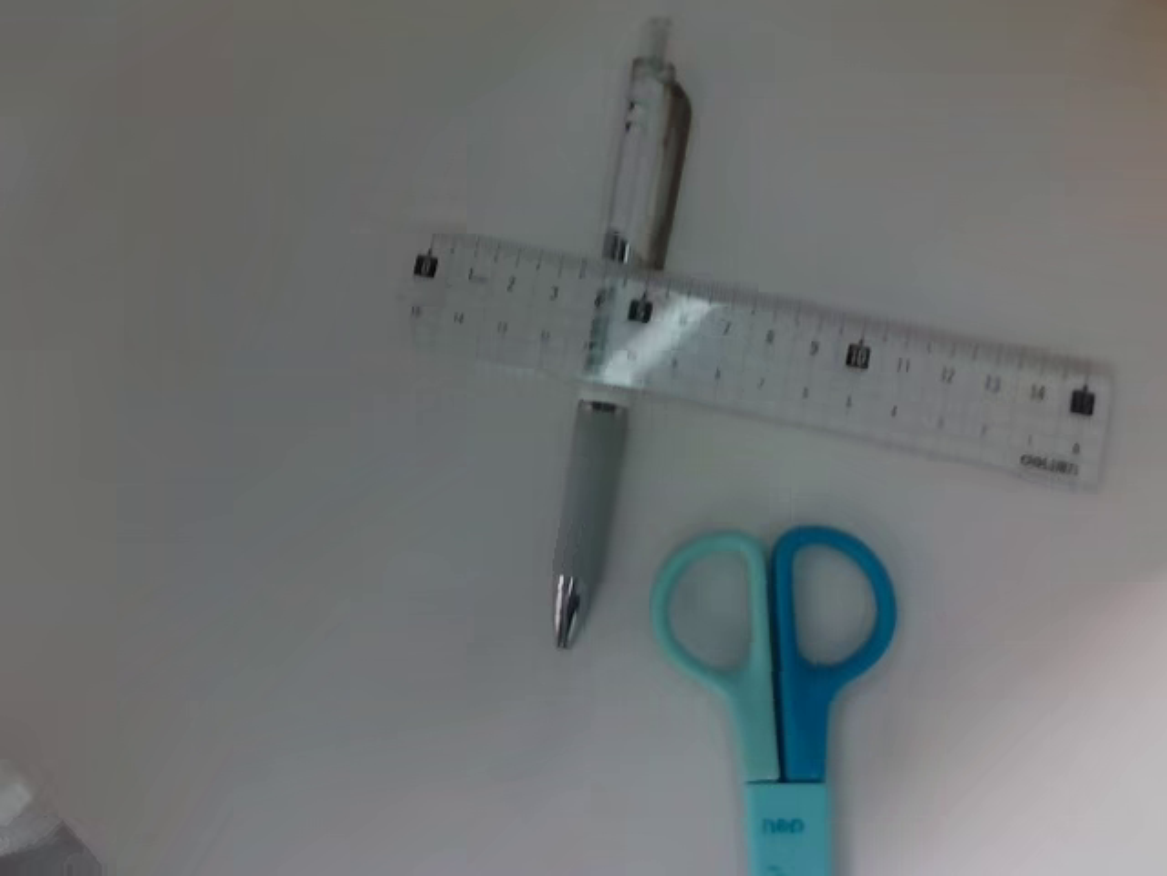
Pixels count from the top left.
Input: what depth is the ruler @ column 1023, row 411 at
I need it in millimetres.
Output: 247 millimetres.
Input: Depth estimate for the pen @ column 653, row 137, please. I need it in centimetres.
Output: 26.1 centimetres.
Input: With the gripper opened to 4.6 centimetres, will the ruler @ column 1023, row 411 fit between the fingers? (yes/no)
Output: Yes.
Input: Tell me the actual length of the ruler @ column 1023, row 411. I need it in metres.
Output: 0.163 metres.
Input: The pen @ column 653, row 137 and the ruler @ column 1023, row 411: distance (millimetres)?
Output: 105 millimetres.
